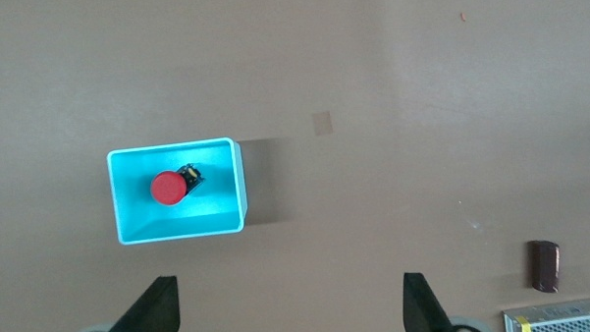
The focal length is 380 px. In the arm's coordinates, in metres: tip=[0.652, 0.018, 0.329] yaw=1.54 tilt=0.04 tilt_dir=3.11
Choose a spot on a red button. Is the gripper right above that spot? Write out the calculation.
Red button: pixel (169, 189)
Going straight down, the gripper lands at: (309, 174)
Offset right in the picture ≈ -0.154 m
Offset up in the picture ≈ -0.001 m
Picture right, in the arm's axes = (cos(yaw), sin(yaw)) = (cos(1.54), sin(1.54)) = (0.031, 1.000)
Picture up, in the arm's axes = (-sin(yaw), cos(yaw)) = (-1.000, 0.031)
Move = offset right · picture right + offset up · picture up = -0.154 · (0.031, 1.000) + (-0.001) · (-1.000, 0.031) = (-0.004, -0.154) m
New position = tip + move = (0.652, 0.018) + (-0.004, -0.154) = (0.648, -0.136) m
Distance to move = √((-0.004)² + (-0.154)²) = 0.154 m
Lined up (within 0.02 m)? 0.154 ≥ 0.02, so no
